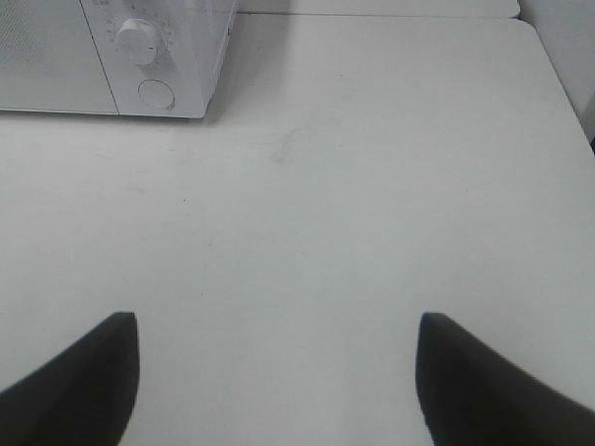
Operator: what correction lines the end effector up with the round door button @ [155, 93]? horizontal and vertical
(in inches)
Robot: 4.5 inches left and 0.5 inches up.
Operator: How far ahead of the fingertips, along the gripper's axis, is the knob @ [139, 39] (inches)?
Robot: About 14.2 inches.
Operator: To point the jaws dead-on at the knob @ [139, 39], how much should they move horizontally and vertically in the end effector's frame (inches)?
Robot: 4.5 inches left and 2.5 inches up.
